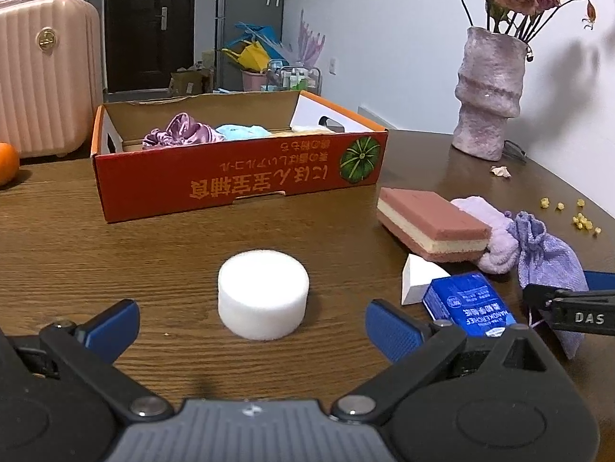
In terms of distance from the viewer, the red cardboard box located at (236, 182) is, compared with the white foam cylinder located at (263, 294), farther.
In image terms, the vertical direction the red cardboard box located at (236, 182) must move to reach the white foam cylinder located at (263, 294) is down.
